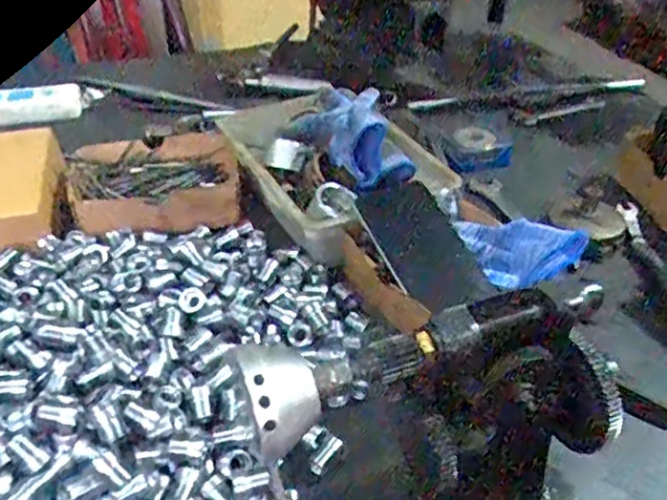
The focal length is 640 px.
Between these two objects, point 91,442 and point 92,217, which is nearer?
point 91,442

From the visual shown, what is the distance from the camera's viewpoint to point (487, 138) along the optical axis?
29.54 inches

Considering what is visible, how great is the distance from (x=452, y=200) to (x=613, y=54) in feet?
0.774

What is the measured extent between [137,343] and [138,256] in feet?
0.415

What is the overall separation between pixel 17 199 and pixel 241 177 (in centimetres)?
22.0

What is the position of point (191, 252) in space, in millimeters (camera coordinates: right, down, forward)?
(-129, 2, 585)

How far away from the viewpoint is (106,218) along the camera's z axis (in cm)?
63.9

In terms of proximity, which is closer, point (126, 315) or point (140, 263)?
point (126, 315)

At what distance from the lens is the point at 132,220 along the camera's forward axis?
64.3 centimetres

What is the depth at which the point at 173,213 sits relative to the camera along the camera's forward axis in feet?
2.137

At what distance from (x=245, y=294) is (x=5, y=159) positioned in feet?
1.015

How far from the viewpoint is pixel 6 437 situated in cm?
41.3

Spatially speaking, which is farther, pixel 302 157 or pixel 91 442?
pixel 302 157

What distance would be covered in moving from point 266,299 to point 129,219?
0.182 metres

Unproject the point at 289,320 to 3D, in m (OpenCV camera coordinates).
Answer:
(-0.037, 0.058, 0.530)

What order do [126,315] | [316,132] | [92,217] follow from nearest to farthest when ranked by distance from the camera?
[126,315], [92,217], [316,132]

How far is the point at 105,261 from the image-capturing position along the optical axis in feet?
1.936

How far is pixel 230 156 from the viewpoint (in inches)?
27.67

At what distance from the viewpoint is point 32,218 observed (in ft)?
2.013

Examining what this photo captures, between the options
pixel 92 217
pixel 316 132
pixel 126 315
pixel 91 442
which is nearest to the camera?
pixel 91 442

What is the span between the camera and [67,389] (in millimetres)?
438

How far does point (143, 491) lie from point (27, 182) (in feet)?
1.228

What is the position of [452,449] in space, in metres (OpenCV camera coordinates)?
(0.082, 0.137, 0.441)
